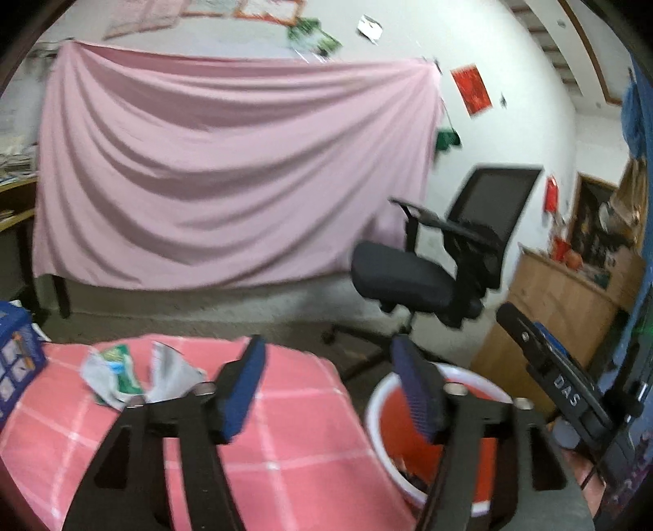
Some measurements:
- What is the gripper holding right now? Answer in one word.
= Nothing
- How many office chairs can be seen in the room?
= Just one
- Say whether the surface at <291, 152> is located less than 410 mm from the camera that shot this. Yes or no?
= no
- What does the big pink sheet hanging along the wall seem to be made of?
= It seems to be made of fabric.
